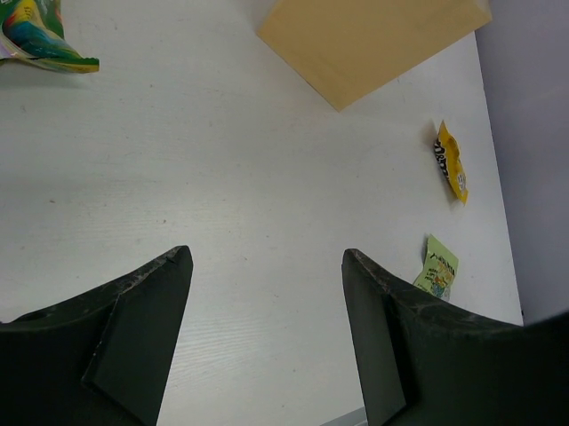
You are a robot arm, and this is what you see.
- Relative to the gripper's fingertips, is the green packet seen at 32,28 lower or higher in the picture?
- In the picture, the green packet seen at 32,28 appears higher than the gripper's fingertips.
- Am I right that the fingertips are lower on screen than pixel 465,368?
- No.
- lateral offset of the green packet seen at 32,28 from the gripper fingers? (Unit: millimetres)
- 179 millimetres left, roughly.
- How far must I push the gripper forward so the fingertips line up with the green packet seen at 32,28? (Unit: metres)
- 0.188 metres ahead.
